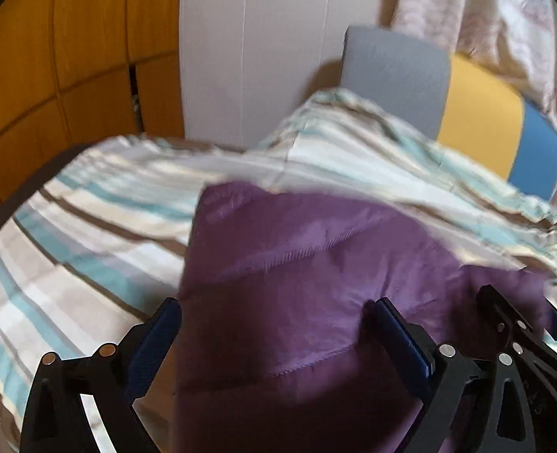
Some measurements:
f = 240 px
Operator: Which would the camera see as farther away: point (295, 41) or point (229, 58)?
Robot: point (229, 58)
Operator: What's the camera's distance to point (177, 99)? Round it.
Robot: 117 centimetres
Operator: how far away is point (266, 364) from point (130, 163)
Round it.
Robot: 39 centimetres
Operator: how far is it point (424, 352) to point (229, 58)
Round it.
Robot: 131 centimetres
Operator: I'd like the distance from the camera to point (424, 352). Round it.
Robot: 6 centimetres
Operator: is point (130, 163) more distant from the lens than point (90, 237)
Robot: yes
